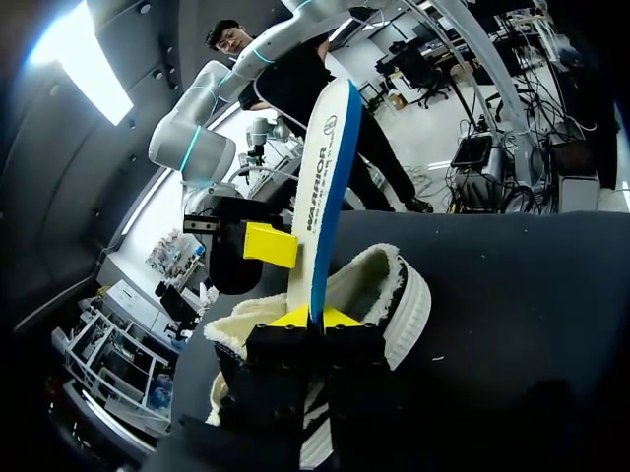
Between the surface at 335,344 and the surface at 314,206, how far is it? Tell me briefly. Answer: Roughly 7.1 centimeters in a straight line.
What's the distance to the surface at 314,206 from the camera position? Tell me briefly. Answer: About 11.4 centimeters from the camera.
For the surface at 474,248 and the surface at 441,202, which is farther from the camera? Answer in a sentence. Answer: I'd go with the surface at 441,202.
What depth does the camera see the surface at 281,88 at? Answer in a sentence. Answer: Its depth is about 79.2 centimeters.
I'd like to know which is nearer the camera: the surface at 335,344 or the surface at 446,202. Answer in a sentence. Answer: The surface at 335,344 is closer to the camera.
